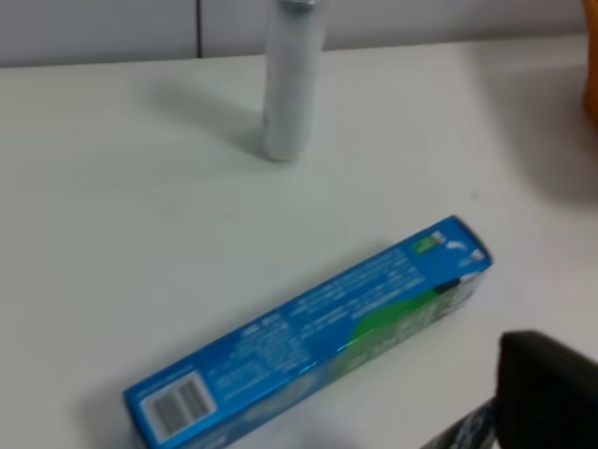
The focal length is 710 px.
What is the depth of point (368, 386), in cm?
45.2
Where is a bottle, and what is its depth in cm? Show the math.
Location: (296, 35)
Opposite edges: (266, 66), (318, 71)
Span in pixels = √((318 − 266)² + (71 − 66)²) = 52 px
Real span ≈ 3.7 cm
Distance from the camera = focal length × real span ÷ span in pixels = 710 × 3.7 ÷ 52 = 50.5 cm
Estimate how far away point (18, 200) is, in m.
0.529
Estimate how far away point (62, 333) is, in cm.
46.5
